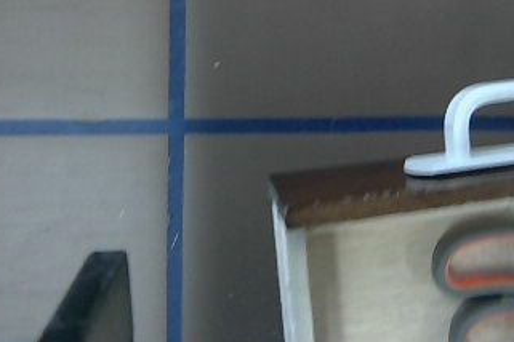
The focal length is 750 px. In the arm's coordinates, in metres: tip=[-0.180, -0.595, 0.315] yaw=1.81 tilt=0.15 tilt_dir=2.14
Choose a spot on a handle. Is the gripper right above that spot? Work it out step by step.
Handle: at (458, 157)
Going straight down, the gripper lands at: (259, 60)
Offset right in the image ~ 0.078 m
Offset up in the image ~ -0.026 m
Image right, in the arm's axes = (cos(yaw), sin(yaw)) = (cos(1.81), sin(1.81)) = (-0.237, 0.972)
Image up, in the arm's axes = (-sin(yaw), cos(yaw)) = (-0.972, -0.237)
Move = offset right * image right + offset up * image up = 0.078 * (-0.237, 0.972) + (-0.026) * (-0.972, -0.237) = (0.007, 0.082) m
Target = tip + move = (-0.180, -0.595) + (0.007, 0.082) = (-0.173, -0.513) m
Length of the move = sqrt(0.007**2 + 0.082**2) = 0.082 m
Lined up (within 0.02 m)? 0.082 >= 0.02, so no
